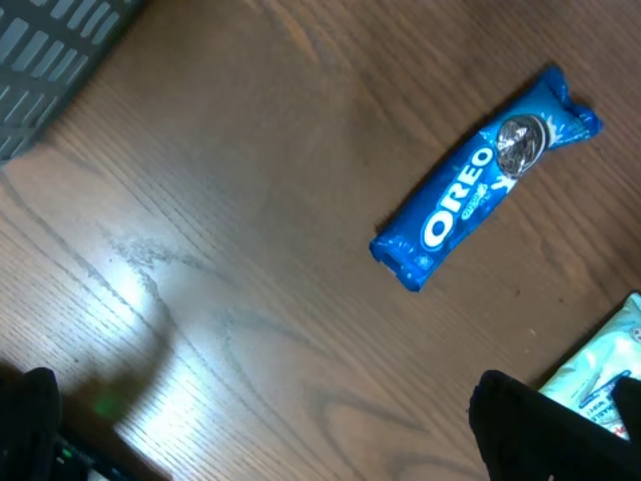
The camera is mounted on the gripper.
The left/right gap between the gripper fingers and the green packet measures 33 cm to the right.
